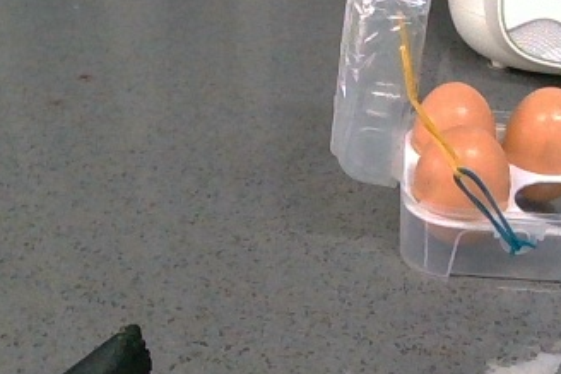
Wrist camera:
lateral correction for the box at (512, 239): right
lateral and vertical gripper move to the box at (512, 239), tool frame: 5cm right, 8cm down
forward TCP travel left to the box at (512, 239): 16cm
